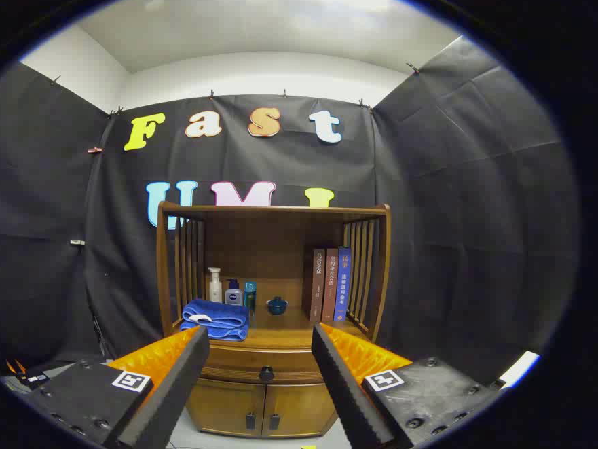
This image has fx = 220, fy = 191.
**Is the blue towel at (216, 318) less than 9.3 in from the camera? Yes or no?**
No

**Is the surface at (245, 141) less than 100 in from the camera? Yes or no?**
Yes

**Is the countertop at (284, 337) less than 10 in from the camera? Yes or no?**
No

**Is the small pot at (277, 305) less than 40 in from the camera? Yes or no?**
Yes

